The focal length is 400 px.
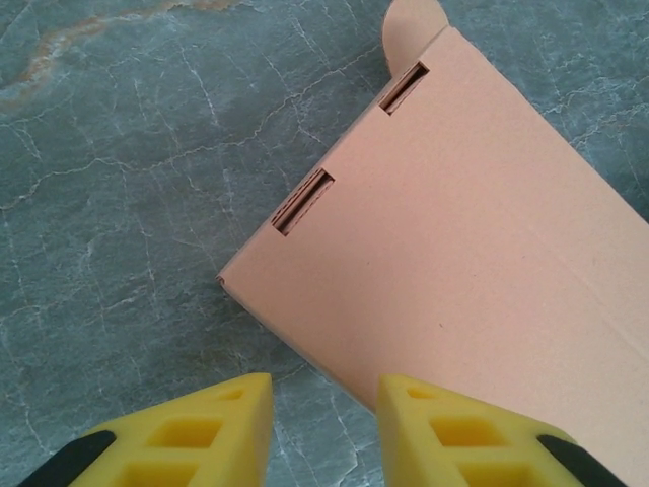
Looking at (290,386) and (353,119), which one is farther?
(353,119)

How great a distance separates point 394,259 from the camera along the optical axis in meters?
0.106

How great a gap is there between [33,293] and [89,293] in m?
0.015

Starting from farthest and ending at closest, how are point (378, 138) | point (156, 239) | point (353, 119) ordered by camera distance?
point (353, 119) > point (156, 239) > point (378, 138)

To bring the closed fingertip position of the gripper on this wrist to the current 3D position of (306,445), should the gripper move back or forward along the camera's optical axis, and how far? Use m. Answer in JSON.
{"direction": "forward", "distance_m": 0.040}

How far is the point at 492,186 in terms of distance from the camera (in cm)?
11.5

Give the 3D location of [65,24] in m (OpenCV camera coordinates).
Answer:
(-0.084, -0.073, 0.131)

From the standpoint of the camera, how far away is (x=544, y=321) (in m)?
0.114

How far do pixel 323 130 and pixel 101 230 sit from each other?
0.277 feet

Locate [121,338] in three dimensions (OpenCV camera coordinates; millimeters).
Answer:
(-62, 29, 123)

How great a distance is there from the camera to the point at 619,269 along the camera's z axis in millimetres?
120

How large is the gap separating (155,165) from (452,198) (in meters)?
0.095

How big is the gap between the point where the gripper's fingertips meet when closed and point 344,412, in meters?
0.051

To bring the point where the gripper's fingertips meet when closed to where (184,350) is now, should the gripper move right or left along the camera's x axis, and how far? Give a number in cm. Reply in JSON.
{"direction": "left", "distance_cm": 4.5}

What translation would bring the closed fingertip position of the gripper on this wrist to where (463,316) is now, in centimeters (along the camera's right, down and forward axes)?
(3.8, -1.5, 1.5)

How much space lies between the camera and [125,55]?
135 millimetres

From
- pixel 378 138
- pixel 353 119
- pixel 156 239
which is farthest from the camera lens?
pixel 353 119

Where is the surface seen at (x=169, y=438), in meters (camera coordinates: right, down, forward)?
(-0.027, 0.035, 0.071)

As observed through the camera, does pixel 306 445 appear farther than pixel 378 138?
Yes

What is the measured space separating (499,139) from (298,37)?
87mm

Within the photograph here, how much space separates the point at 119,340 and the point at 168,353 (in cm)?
1.5

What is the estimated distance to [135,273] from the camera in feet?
0.415

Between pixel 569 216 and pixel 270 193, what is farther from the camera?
pixel 270 193

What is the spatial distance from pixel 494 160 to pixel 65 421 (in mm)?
147

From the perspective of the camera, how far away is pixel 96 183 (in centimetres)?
12.7

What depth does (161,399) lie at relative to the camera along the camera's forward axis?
124mm

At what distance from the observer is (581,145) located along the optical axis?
18.4 cm
